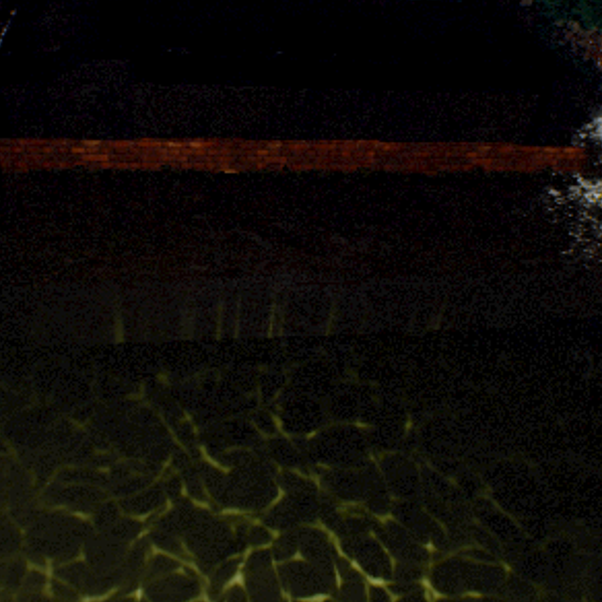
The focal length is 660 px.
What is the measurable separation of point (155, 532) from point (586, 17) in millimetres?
11172

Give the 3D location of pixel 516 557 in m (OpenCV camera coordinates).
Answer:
(2.86, 3.37, 9.41)

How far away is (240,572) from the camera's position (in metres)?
8.83

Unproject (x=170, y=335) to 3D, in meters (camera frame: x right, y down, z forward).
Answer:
(-2.01, 0.46, 10.05)

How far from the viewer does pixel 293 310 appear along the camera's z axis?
10.2 metres

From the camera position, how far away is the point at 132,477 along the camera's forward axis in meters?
9.31

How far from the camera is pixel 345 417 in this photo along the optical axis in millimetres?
10251

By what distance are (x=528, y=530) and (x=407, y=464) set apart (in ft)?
6.00

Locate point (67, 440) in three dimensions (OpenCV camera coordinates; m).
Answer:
(-3.30, 1.89, 9.40)

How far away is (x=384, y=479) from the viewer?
32.3 feet

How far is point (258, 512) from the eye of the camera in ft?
30.5

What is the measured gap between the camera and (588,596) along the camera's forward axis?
9250 millimetres

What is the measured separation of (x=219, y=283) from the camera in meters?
9.51

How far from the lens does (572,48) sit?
996 centimetres
